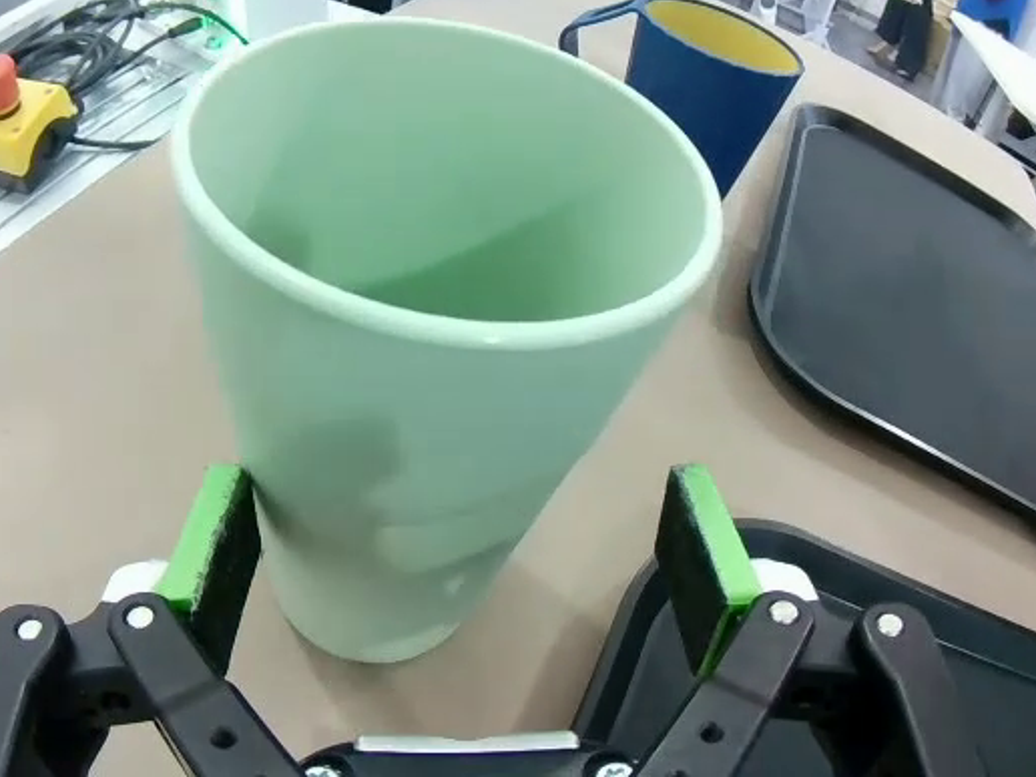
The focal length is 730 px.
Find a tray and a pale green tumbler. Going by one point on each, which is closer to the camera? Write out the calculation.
Tray: at (908, 300), depth ≈ 37.7 cm
Pale green tumbler: at (452, 233), depth ≈ 16.8 cm
Comparison: 16.8 < 37.7
Closer to the camera: pale green tumbler
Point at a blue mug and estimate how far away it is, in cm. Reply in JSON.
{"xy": [707, 65], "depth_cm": 27.0}
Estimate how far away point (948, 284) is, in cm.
40.0
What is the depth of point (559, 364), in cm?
8.6
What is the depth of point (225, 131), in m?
0.116
